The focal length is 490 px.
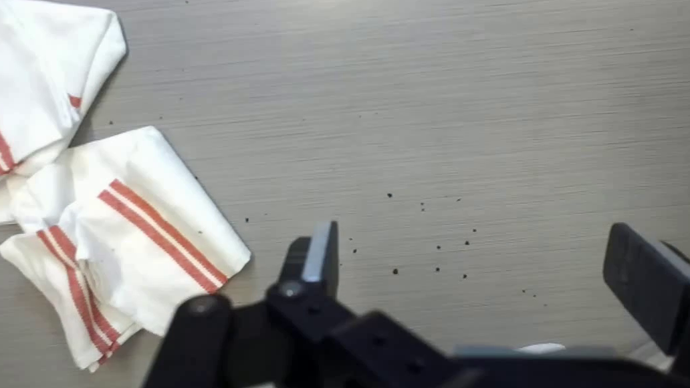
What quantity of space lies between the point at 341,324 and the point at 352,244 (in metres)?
0.373

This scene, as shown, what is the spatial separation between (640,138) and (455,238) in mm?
191

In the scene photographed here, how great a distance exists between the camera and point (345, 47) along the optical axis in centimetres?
43.0

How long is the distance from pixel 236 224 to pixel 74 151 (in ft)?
0.519

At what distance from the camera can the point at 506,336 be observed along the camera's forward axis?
486 mm

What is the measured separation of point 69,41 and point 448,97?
32.9 cm

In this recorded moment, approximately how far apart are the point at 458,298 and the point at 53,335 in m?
0.415

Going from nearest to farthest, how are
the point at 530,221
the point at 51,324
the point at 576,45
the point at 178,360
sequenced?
the point at 178,360, the point at 576,45, the point at 530,221, the point at 51,324

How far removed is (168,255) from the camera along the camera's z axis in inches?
18.52

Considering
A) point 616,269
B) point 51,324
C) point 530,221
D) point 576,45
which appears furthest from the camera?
point 51,324

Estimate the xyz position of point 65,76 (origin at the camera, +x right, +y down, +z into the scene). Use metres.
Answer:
(-0.237, -0.101, 0.435)

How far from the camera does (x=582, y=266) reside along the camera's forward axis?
1.514 ft

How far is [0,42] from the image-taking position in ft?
1.431

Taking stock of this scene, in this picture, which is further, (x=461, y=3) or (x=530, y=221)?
(x=530, y=221)

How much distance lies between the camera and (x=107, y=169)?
462 millimetres

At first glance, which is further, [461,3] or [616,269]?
[461,3]

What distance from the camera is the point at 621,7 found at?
0.403 meters

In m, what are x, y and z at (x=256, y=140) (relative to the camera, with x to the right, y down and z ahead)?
(-0.081, -0.049, 0.456)

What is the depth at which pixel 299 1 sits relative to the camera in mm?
424

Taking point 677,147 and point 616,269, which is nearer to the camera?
point 616,269

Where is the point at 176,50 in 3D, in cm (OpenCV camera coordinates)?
(-14.7, -12.7, 44.2)

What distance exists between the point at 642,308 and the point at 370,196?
1.087ft

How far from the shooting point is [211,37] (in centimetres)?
43.7
